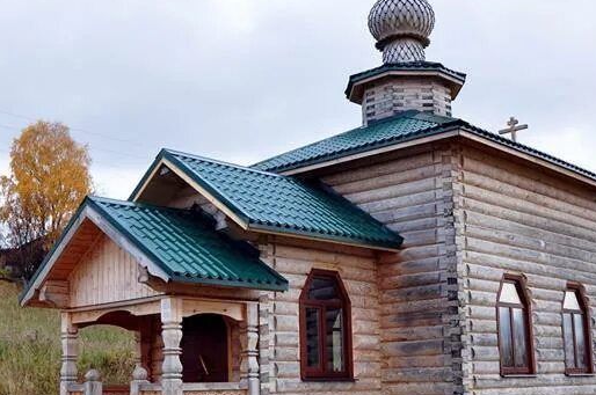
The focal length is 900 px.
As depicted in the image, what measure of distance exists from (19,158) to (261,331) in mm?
32489

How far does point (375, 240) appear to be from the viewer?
12099 millimetres

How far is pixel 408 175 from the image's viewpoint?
1276 cm

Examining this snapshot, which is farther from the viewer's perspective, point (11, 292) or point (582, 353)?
point (11, 292)

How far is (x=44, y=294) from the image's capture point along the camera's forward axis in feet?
38.3

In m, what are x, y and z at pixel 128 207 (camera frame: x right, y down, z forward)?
(-2.14, 0.13, 11.21)

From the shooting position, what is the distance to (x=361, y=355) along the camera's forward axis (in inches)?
482

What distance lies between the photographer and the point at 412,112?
15.8 metres

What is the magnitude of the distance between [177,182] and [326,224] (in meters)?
2.37

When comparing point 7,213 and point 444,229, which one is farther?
point 7,213

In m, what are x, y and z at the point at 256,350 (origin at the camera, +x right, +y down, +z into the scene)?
(-0.50, 1.87, 10.93)

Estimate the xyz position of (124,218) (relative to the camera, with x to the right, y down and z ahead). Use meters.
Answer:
(-2.10, 0.25, 10.75)

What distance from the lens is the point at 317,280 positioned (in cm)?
1219

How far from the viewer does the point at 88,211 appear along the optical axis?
10.9 metres

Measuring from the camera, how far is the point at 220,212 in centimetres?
1175

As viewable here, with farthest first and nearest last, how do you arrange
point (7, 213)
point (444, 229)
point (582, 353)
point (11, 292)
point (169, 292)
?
point (7, 213)
point (11, 292)
point (582, 353)
point (444, 229)
point (169, 292)

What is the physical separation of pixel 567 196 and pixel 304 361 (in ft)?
19.7

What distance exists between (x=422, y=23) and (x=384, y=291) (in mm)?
5833

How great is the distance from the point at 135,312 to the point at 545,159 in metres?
6.69

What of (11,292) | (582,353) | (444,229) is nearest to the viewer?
(444,229)

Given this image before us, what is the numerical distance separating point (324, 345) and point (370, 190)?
8.30 ft

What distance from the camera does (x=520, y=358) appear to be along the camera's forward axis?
13.3 m
